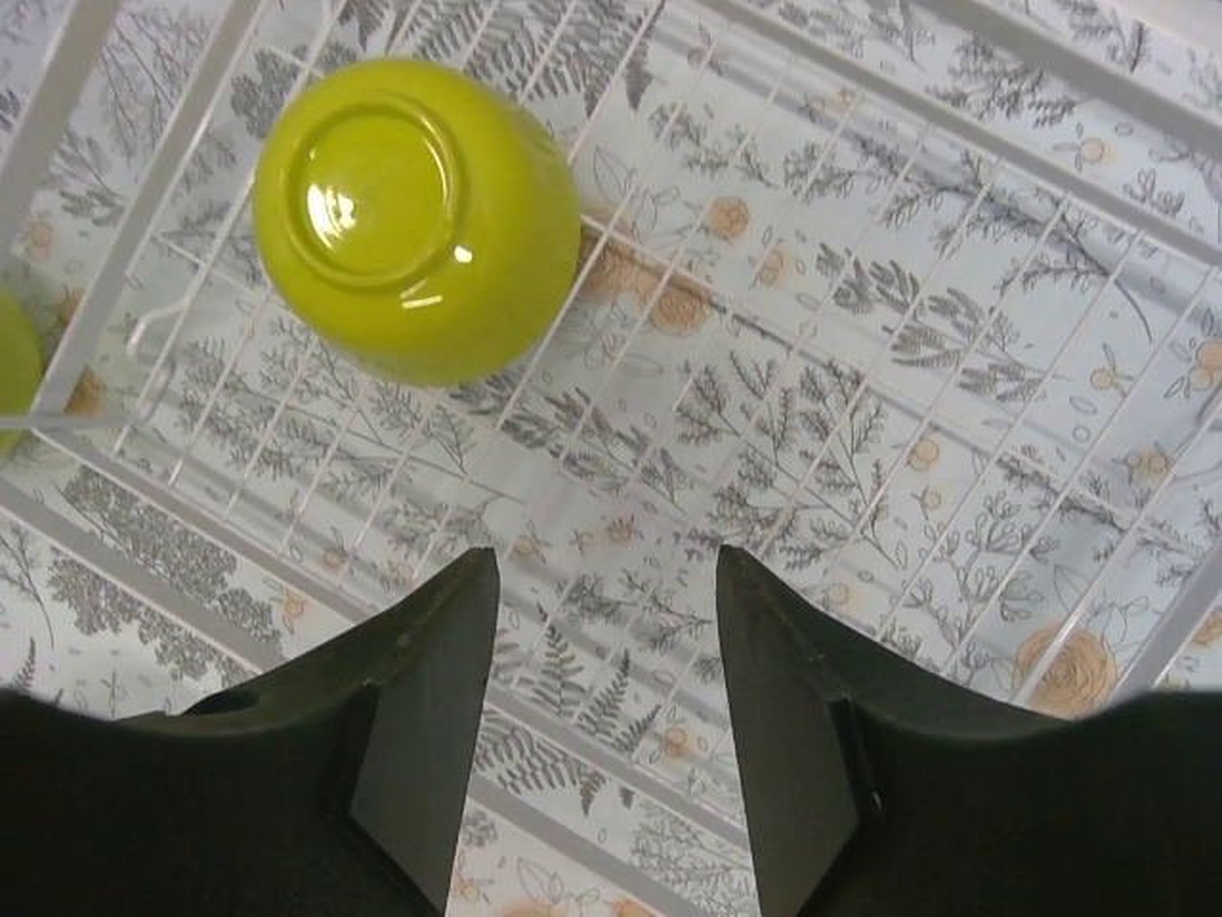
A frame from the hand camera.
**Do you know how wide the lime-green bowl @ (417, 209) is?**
Approx. 4.2 inches.

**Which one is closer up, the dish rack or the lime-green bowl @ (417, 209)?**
The lime-green bowl.

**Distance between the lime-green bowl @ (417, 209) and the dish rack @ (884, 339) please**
Approx. 7.5 inches.

